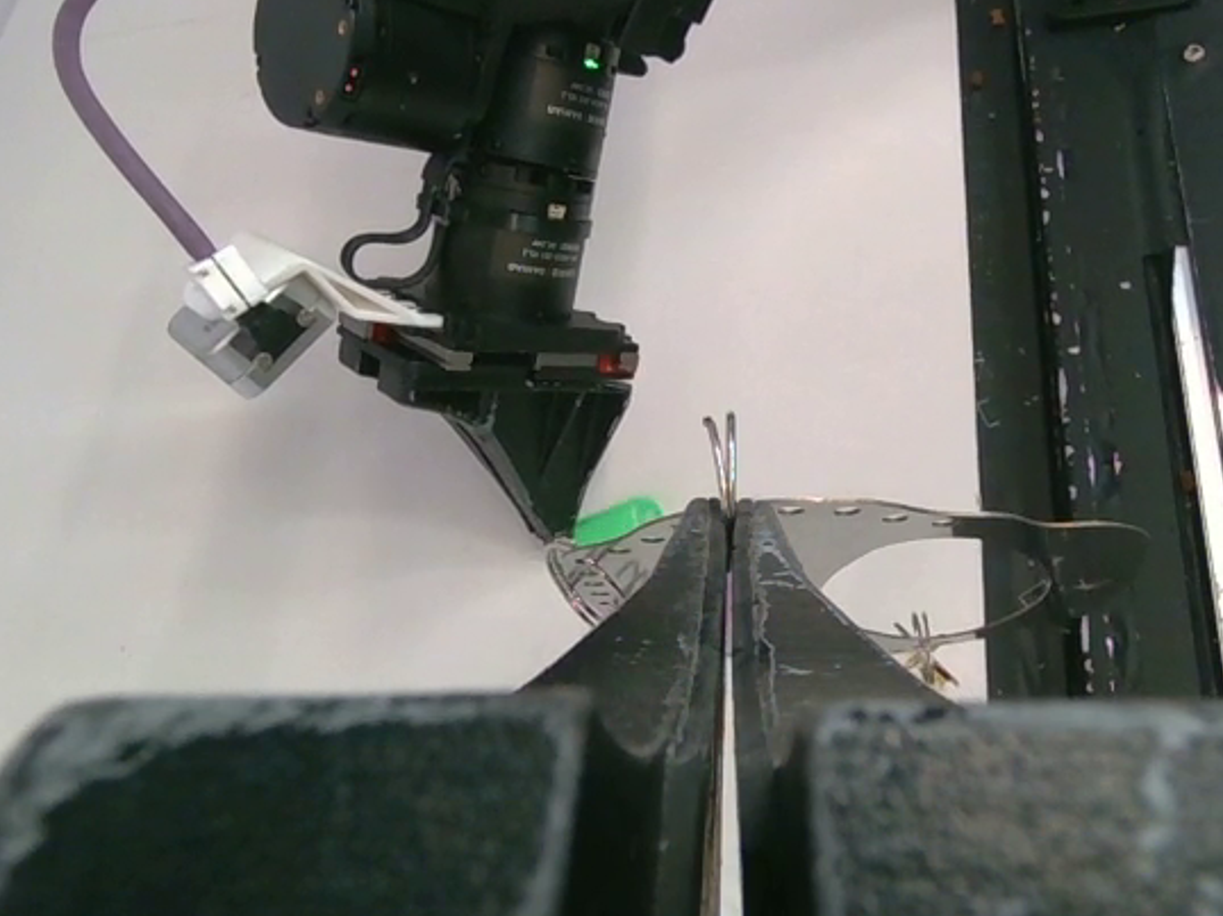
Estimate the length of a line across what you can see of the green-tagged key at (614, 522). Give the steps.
True size ≈ 4.0 cm
Opposite edges: (573, 539), (657, 505)
Size in pixels = √((657 - 573)² + (539 - 505)²) = 91 px
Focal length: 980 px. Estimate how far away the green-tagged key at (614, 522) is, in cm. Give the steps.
Distance from the camera = focal length · true size / size in pixels = 980 · 4.0 / 91 = 43.1 cm
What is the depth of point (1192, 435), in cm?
39.2
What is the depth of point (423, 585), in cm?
44.7
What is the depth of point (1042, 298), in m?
0.441
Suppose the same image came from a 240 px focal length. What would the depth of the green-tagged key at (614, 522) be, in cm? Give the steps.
Distance from the camera = focal length · true size / size in pixels = 240 · 4.0 / 91 = 10.5 cm
